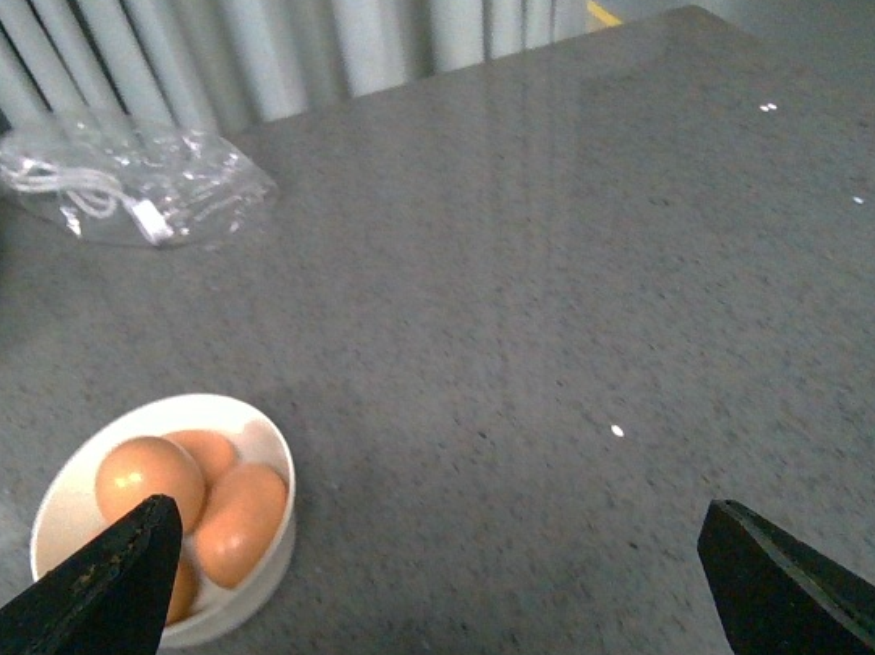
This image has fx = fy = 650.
Prompt: Compute the distance along the gripper's forward axis from the finger tips to the egg at pixel 246,508.
1: 3 in
2: 5 in
Response: 2

Prompt: Horizontally speaking, is the egg at pixel 246,508 right of the tool tip?
1: No
2: Yes
Response: 1

